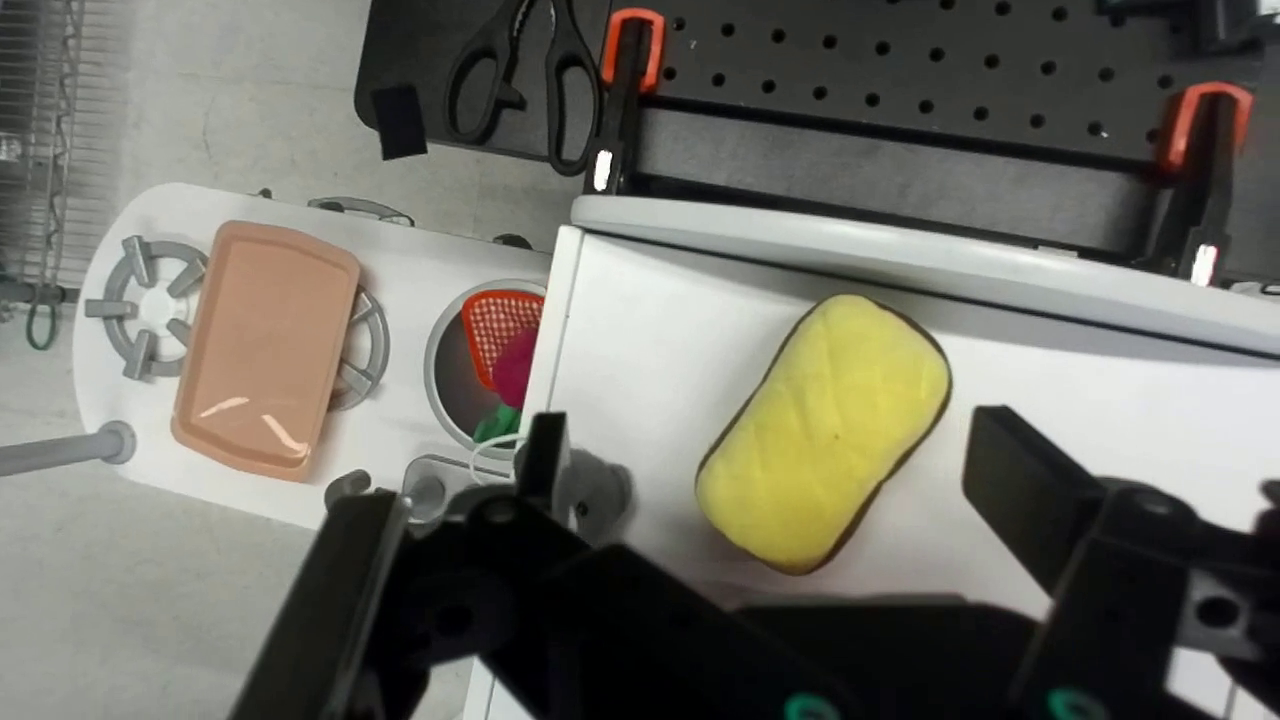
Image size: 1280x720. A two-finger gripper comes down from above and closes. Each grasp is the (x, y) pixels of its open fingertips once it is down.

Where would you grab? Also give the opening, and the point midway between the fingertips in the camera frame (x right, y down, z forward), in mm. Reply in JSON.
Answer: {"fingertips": [[728, 363], [912, 492]], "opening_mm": 71, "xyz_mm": [58, 22, 236]}

